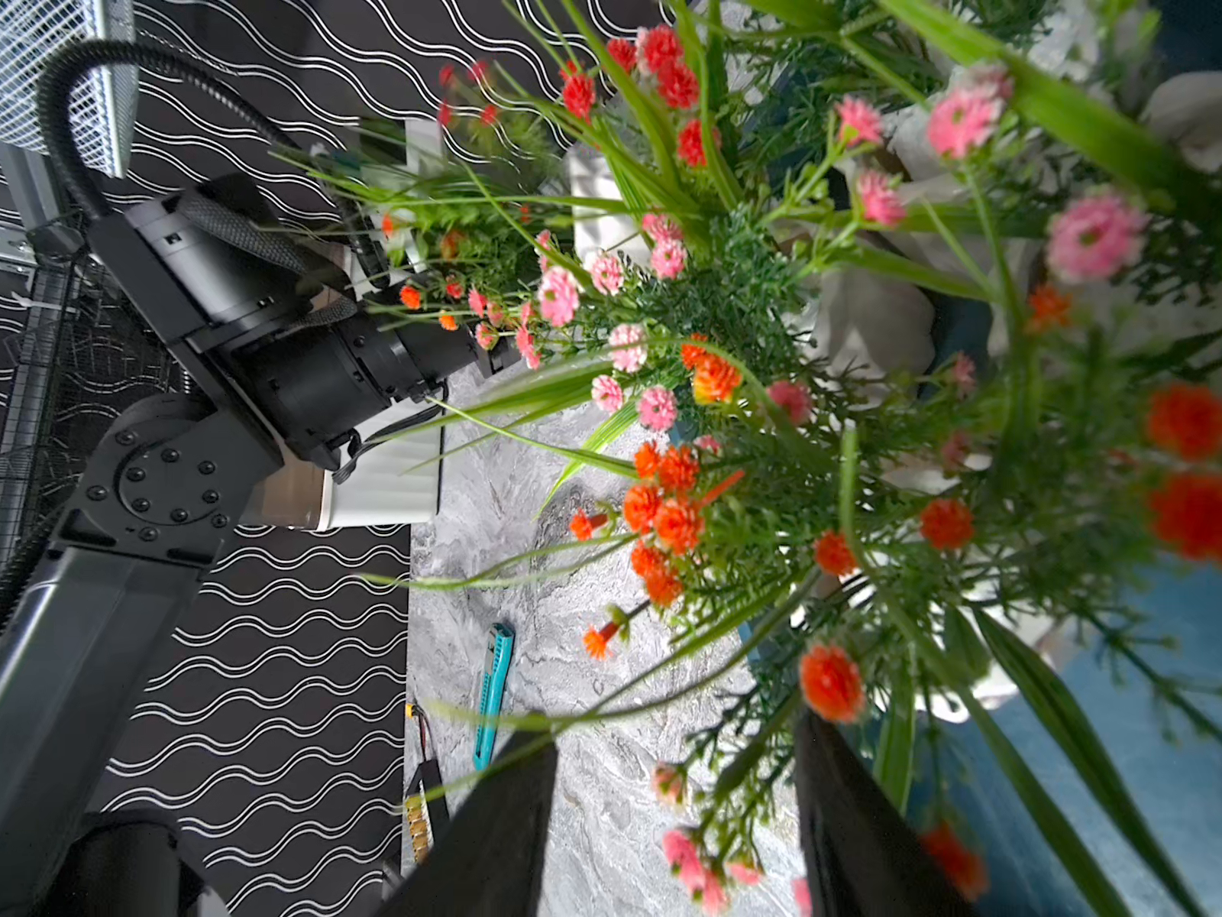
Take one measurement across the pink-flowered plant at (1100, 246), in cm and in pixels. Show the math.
Real span ~ 1.1 cm
Opposite edges: (1074, 201), (1116, 272)
Span in the image = sqrt((1116 - 1074)**2 + (272 - 201)**2) = 82 px
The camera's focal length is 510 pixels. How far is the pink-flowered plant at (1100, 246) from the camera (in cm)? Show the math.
Depth = focal length * real span / span in the image = 510 * 1.1 / 82 = 6.8 cm
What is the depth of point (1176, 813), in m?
0.163
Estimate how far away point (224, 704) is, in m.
0.624
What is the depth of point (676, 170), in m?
0.129
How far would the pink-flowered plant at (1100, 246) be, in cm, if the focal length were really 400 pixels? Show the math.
Depth = focal length * real span / span in the image = 400 * 1.1 / 82 = 5.4 cm
